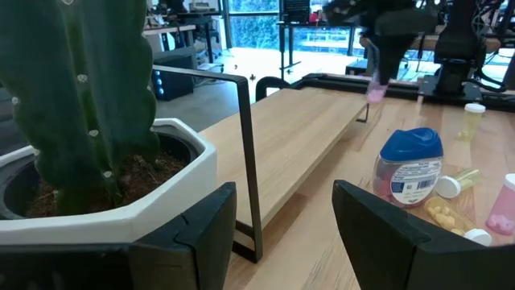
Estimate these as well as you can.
Getting the TCP in line with the cactus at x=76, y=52 takes 9.0cm to the left and 5.6cm up.
Relative to where the gripper currently aims, the yellow bottle at x=451, y=221 lies 19.7cm to the right and 11.5cm down.
The alignment correction needed for the pink bottle at x=501, y=218 in the gripper's frame is 24.6cm to the right and 10.9cm down.
